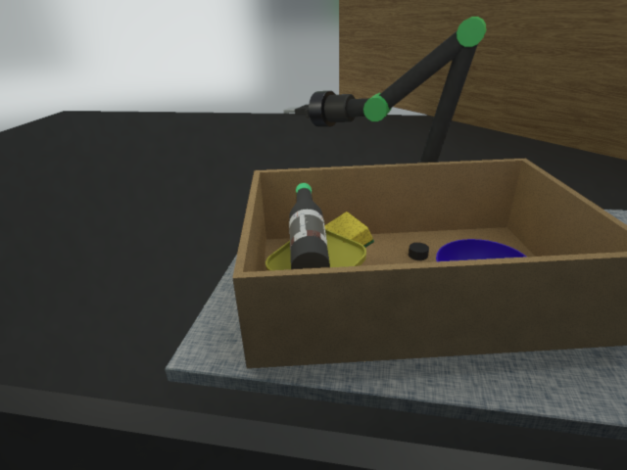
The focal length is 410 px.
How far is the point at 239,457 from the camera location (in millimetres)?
255

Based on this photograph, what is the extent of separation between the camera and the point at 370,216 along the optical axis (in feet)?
3.106

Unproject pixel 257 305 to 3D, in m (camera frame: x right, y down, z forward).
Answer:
(-0.078, 0.097, 0.567)

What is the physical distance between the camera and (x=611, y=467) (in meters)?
1.214

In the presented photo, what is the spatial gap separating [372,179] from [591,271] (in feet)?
1.488

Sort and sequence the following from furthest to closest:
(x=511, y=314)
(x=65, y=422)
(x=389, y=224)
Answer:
1. (x=389, y=224)
2. (x=511, y=314)
3. (x=65, y=422)

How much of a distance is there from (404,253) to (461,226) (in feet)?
0.603

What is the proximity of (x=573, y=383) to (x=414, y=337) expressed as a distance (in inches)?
9.05

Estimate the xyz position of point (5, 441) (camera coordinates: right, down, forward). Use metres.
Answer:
(-0.224, 0.150, 0.297)

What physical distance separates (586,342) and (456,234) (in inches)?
14.69

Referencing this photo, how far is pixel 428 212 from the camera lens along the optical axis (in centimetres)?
95.0

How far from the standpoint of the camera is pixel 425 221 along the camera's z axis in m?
0.961

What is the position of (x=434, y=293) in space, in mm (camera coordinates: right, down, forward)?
(169, 82, 573)

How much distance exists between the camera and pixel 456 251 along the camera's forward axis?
0.818 metres

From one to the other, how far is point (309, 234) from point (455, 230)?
1.571 ft

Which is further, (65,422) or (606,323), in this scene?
(606,323)

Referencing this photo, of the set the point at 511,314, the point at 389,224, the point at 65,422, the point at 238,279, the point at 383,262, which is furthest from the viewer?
the point at 389,224

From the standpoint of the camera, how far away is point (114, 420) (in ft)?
0.884

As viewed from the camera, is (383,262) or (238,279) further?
(383,262)

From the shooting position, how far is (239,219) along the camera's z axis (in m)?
2.680

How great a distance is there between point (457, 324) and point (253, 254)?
338 millimetres

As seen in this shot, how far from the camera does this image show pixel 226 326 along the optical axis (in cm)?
71.0

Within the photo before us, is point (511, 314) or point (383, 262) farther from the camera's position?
point (383, 262)
